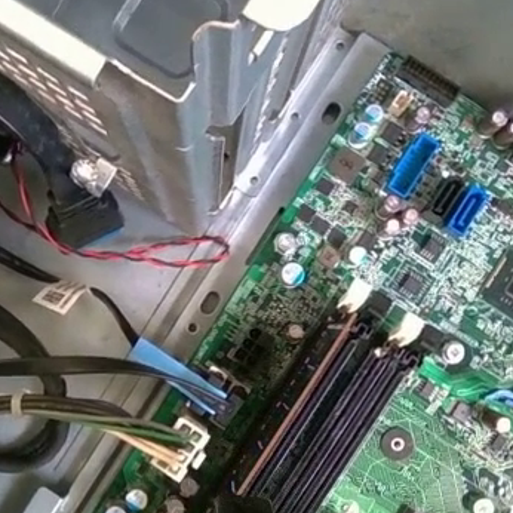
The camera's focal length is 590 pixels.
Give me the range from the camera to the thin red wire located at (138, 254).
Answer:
Approximately 22.7 cm.
